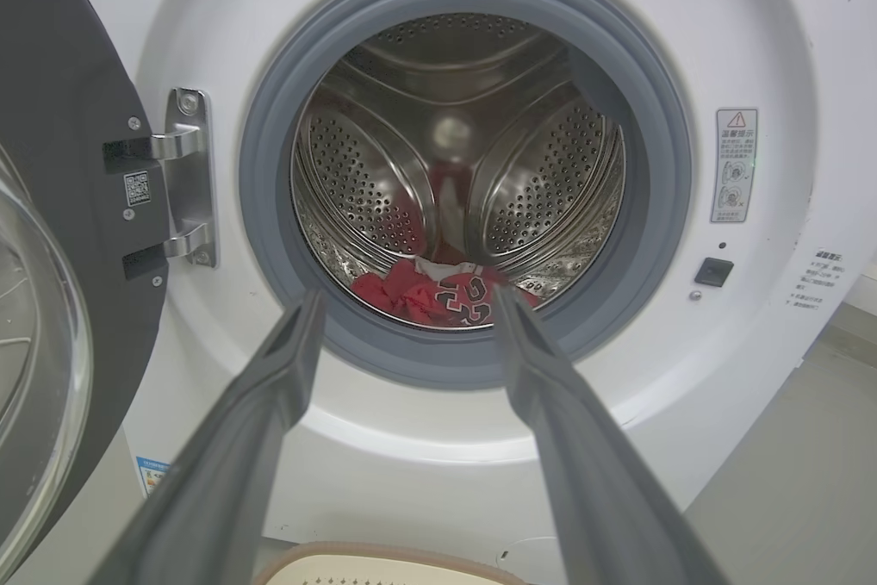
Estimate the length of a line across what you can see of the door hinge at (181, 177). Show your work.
Real size: about 12.6 cm
Endpoints: (176, 88), (186, 259)
Size in pixels = sqrt((186 - 176)^2 + (259 - 88)^2) = 171 px
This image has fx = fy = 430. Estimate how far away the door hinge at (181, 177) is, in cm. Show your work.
Depth = focal length * real size / size in pixels = 430 * 12.6 / 171 = 31.7 cm
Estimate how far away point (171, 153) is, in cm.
29.3
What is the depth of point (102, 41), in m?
0.228
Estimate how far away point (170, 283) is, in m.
0.368
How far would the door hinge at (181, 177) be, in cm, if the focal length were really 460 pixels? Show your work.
Depth = focal length * real size / size in pixels = 460 * 12.6 / 171 = 33.9 cm
